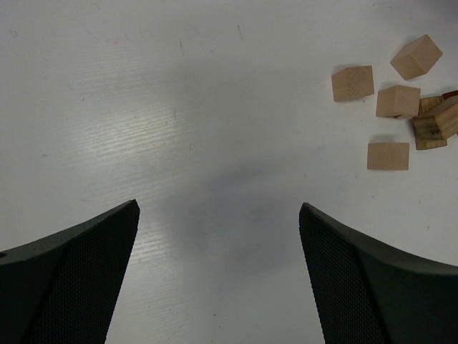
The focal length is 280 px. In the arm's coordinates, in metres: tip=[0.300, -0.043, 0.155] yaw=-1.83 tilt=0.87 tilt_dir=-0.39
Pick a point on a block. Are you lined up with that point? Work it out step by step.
Block: at (420, 54)
Where the gripper would land, going straight down: (201, 187)
Offset right in the image: about 0.232 m
Offset up in the image: about 0.146 m
Image right, in the arm's axes = (cos(yaw), sin(yaw)) = (cos(-1.83), sin(-1.83)) = (-0.256, -0.967)
Image up, in the arm's axes = (-sin(yaw), cos(yaw)) = (0.967, -0.256)
Move = offset right * image right + offset up * image up = 0.232 * (-0.256, -0.967) + 0.146 * (0.967, -0.256) = (0.082, -0.262) m
New position = tip + move = (0.300, -0.043) + (0.082, -0.262) = (0.382, -0.305) m
Distance to move = sqrt(0.082^2 + (-0.262)^2) = 0.275 m
Lined up (within 0.02 m)? 0.275 >= 0.02, so no
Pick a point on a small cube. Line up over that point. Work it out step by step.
Small cube: at (398, 100)
Where the gripper would land, going straight down: (201, 187)
Offset right in the image: about 0.207 m
Offset up in the image: about 0.095 m
Image right, in the arm's axes = (cos(yaw), sin(yaw)) = (cos(-1.83), sin(-1.83)) = (-0.256, -0.967)
Image up, in the arm's axes = (-sin(yaw), cos(yaw)) = (0.967, -0.256)
Move = offset right * image right + offset up * image up = 0.207 * (-0.256, -0.967) + 0.095 * (0.967, -0.256) = (0.039, -0.224) m
New position = tip + move = (0.300, -0.043) + (0.039, -0.224) = (0.339, -0.267) m
Distance to move = sqrt(0.039^2 + (-0.224)^2) = 0.227 m
Lined up before moving (within 0.02 m)? 0.227 >= 0.02, so no
